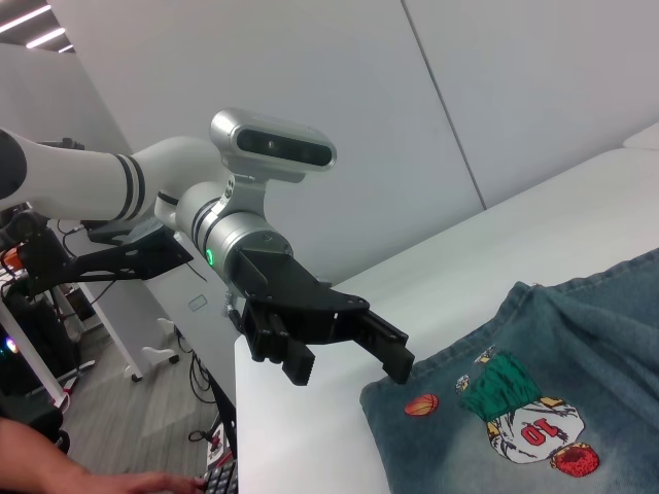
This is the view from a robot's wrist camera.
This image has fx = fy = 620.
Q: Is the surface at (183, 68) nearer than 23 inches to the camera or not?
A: No.
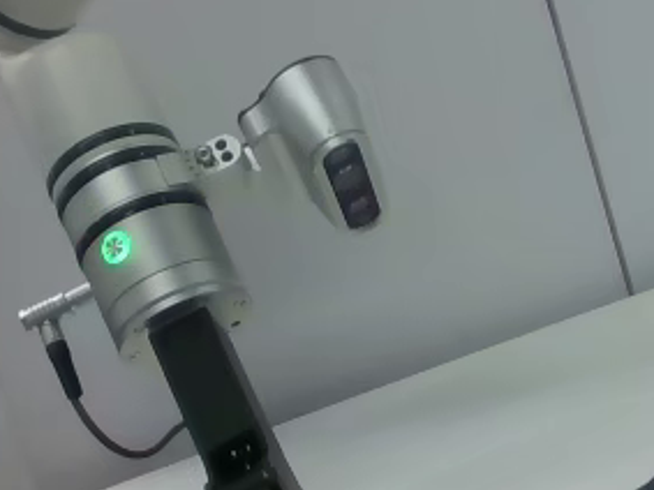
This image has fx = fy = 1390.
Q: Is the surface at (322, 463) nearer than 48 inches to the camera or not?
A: Yes.
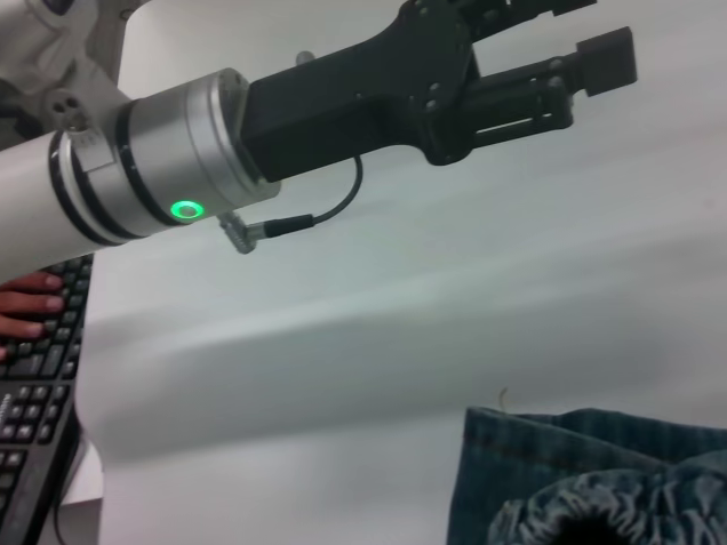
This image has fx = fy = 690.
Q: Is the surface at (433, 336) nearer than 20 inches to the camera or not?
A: Yes.
